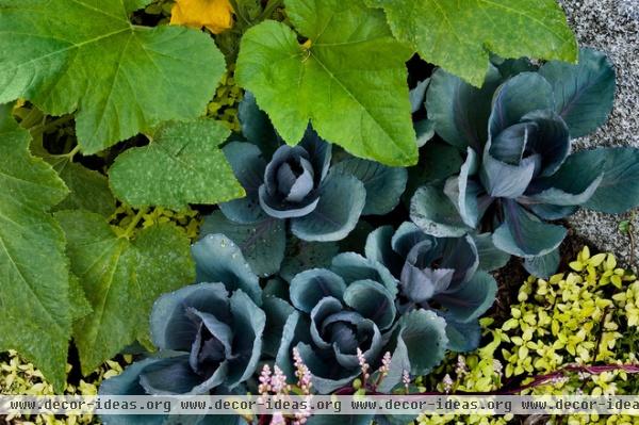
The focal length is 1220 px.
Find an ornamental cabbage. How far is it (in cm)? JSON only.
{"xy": [297, 190], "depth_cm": 183.9}
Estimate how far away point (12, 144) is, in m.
1.81
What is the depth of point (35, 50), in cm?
173.9
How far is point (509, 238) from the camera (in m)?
1.84
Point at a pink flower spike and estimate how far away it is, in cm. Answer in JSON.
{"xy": [301, 373], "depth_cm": 165.7}
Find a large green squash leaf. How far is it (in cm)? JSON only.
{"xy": [121, 279], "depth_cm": 187.5}
